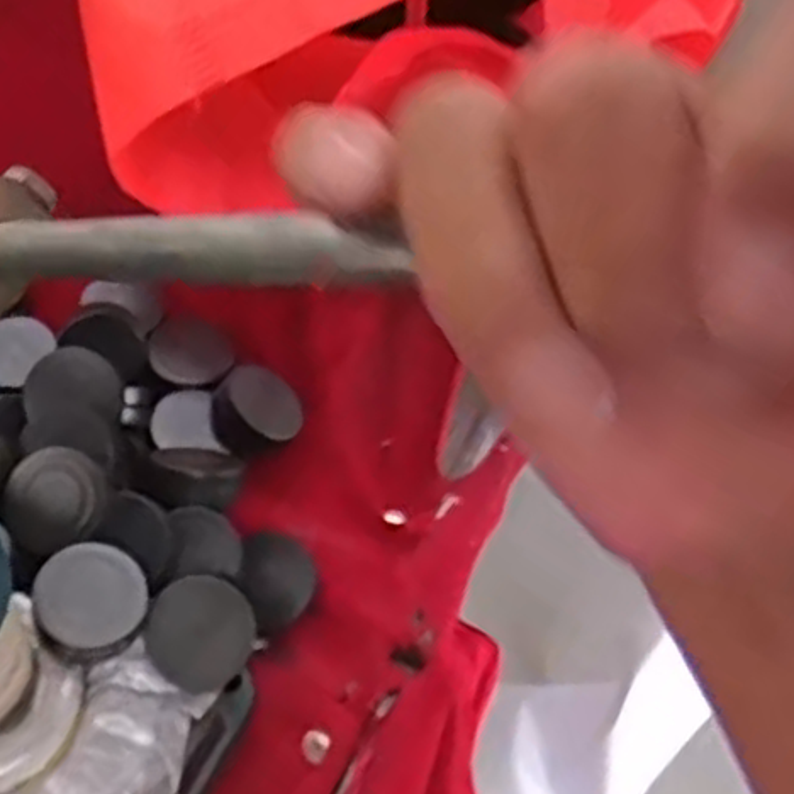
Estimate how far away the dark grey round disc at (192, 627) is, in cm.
32.9
